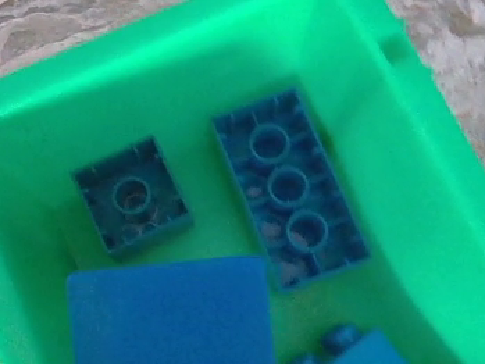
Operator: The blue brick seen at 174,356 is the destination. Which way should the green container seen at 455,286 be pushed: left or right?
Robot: left
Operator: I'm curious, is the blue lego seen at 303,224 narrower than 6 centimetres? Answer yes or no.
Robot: Yes
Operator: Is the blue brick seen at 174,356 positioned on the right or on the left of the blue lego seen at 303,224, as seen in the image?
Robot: left
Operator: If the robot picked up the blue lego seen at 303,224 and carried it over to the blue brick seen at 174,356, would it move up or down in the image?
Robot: down
